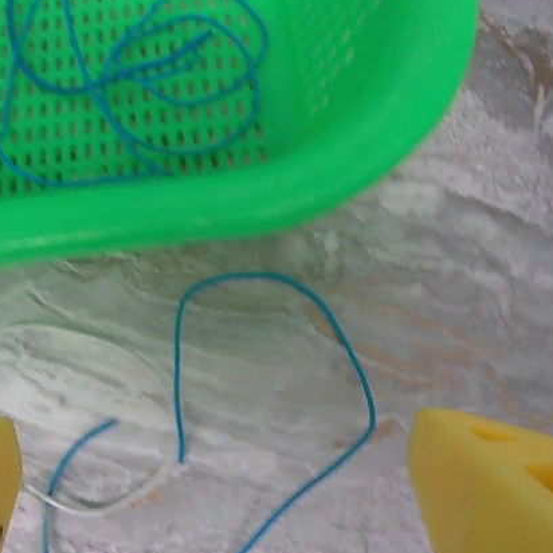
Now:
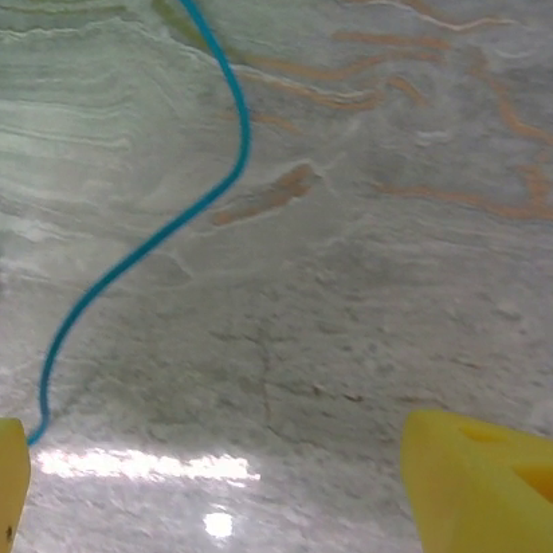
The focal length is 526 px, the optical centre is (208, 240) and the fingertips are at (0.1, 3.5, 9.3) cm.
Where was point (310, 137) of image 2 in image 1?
[396, 401]
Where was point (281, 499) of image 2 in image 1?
out of view
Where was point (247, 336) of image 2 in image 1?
[354, 527]
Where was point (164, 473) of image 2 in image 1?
out of view
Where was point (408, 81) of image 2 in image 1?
[452, 376]
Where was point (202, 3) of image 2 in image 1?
[336, 314]
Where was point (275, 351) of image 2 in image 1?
[372, 540]
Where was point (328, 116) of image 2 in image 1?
[406, 389]
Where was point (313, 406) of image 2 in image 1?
out of view
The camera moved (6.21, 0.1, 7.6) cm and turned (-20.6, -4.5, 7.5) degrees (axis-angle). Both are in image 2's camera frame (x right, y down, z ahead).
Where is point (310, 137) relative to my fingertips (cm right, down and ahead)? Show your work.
Same point in image 1: (396, 401)
Lens distortion: small
Without the rotation = (396, 401) rotated by (20.6, 4.5, -7.5) degrees = (444, 181)
Disparity in x = 444 - 310 = 134 px
Pixels from centre = 444 - 208 = 236 px
Depth = (focal length * move right - pixels from centre * move ahead) / disparity = (526 * 6.21 - 236 * 7.6) / 134 = (3266.46 - 1793.6) / 134 = 1472.86 / 134 = 11.0 cm
Right of the camera = (x - centre x) * depth / focal length = (310 - 208) * 11.0 / 526 = 2.1 cm
Down from the camera = (y - centre y) * depth / focal length = (137 - 240) * 11.0 / 526 = -2.2 cm
Offset = (right, down, depth) - fingertips = (2.1, -2.2, 11.0) - (0.1, 3.5, 9.3) = (2.0, -5.7, 1.7) cm
Would closing now pinch that exact spot? no
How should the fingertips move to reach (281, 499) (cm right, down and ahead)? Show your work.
Same point in image 1: out of view, so can't triangulate
Estimated depth ≈ 11.3 cm
Right of the camera = (x - centre x) * depth / focal length = (281 - 208) * 11.3 / 526 = 1.6 cm
Down from the camera = (y - centre y) * depth / focal length = (499 - 240) * 11.3 / 526 = 5.6 cm
Offset = (right, down, depth) - fingertips = (1.6, 5.6, 11.3) - (0.1, 3.5, 9.3) = (1.5, 2.1, 2.0) cm
Would closing now pinch that exact spot? no
